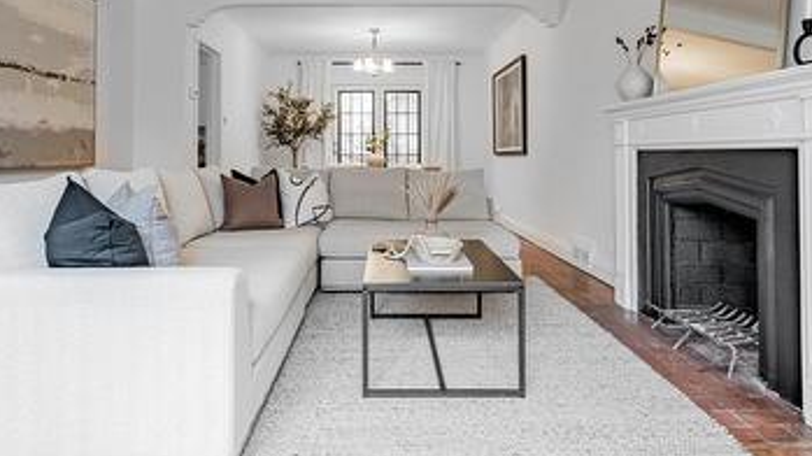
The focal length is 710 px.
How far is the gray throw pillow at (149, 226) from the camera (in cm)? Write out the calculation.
Edge pixels: (122, 184), (179, 263)
Real span ≈ 33.8 cm
Span in the image = √((179 - 122)² + (263 - 184)²) = 97 px
Distance from the camera = focal length × real span / span in the image = 710 × 33.8 / 97 = 247.4 cm
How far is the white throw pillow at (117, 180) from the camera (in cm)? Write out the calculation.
Edge pixels: (82, 180), (164, 190)
Real span ≈ 35.0 cm
Span in the image = √((164 - 82)² + (190 - 180)²) = 83 px
Distance from the camera = focal length × real span / span in the image = 710 × 35.0 / 83 = 299.4 cm
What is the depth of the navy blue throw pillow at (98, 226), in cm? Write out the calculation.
Edge pixels: (44, 249), (146, 249)
Real span ≈ 30.8 cm
Span in the image = 146 - 44 = 102 px
Distance from the camera = focal length × real span / span in the image = 710 × 30.8 / 102 = 214.4 cm
